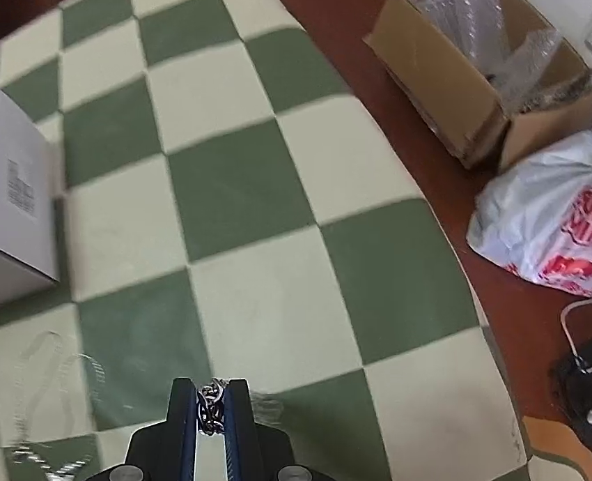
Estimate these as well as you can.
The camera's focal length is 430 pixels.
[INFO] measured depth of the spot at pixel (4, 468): 196mm.
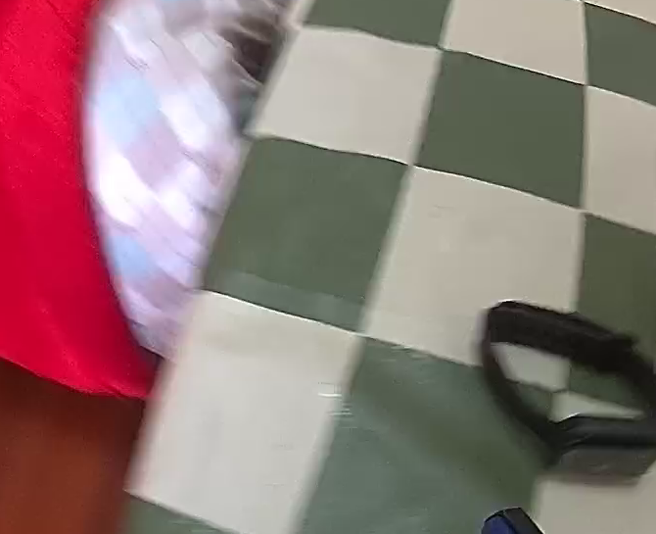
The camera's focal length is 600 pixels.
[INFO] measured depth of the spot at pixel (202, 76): 288mm.
